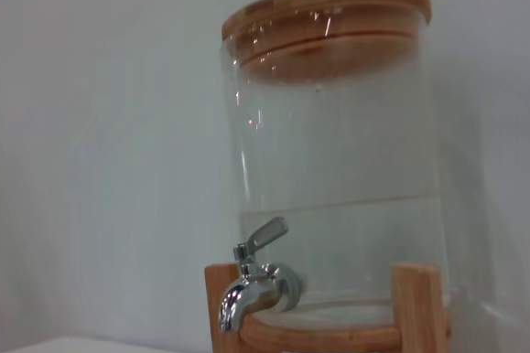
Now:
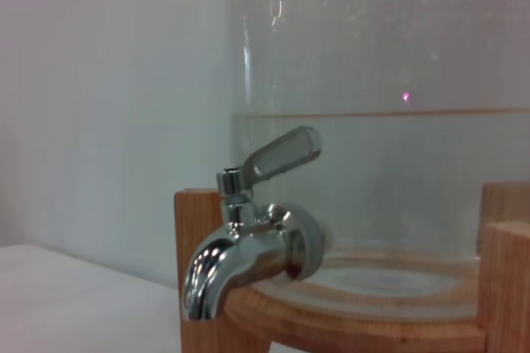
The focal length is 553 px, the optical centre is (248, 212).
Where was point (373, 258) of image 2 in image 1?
[330, 291]
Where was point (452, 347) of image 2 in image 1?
[380, 340]
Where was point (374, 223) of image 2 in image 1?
[328, 270]
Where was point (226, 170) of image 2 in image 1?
[238, 245]
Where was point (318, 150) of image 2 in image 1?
[286, 228]
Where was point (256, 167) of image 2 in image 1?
[255, 241]
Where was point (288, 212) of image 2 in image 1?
[278, 268]
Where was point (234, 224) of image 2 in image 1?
[245, 275]
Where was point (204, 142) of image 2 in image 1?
[219, 234]
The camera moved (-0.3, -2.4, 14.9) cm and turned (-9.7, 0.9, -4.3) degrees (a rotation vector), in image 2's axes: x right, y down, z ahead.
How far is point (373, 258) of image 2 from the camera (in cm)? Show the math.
Match in image 1: (330, 291)
Lens distortion: small
Without the rotation = (330, 291) rotated by (9.7, -0.9, 4.3) degrees = (318, 202)
Parallax in y = 202 - 258 = -56 px
Pixels from centre = 202 - 212 = -10 px
Depth = (focal length × move down - pixels from centre × move ahead) / parallax = (553 × (-2.4) - (-10) × 14.9) / (-56) = (-1327.2 - (-149)) / (-56) = -1178.2 / (-56) = 21.0 cm
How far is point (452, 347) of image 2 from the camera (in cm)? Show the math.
Match in image 1: (380, 340)
Lens distortion: small
Without the rotation = (380, 340) rotated by (9.7, -0.9, 4.3) degrees = (361, 253)
Parallax in y = 253 - 347 = -94 px
Pixels from centre = 253 - 212 = 41 px
Depth = (focal length × move down - pixels from centre × move ahead) / parallax = (553 × (-2.4) - 41 × 14.9) / (-94) = (-1327.2 - 610.9) / (-94) = -1938.1 / (-94) = 20.6 cm
